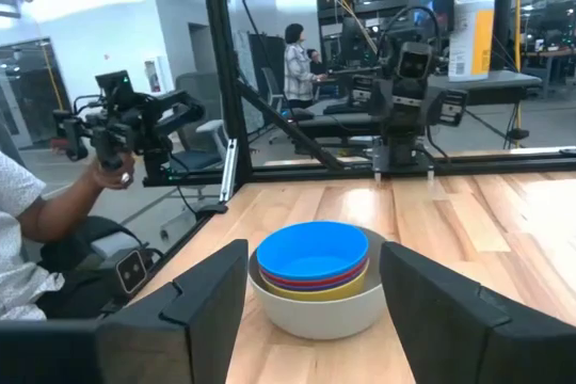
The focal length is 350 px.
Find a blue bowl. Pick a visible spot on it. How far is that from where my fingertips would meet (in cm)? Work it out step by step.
Where the fingertips would meet: at (321, 252), depth ≈ 10.9 cm
Blue bowl: at (314, 250), depth ≈ 39.9 cm
Ahead = object depth - fingertip depth = 39.9 - 10.9 = 29.0 cm
Right of the fingertips ≈ 1.9 cm
Down from the fingertips ≈ 4.7 cm
Total distance = √(ahead² + right² + down²) = √(29.0² + 1.9² + 4.7²) = 29.4 cm
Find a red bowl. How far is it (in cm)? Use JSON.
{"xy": [297, 283], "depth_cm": 31.4}
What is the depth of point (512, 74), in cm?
102.6
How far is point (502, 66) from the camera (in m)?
1.130
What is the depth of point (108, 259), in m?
0.436
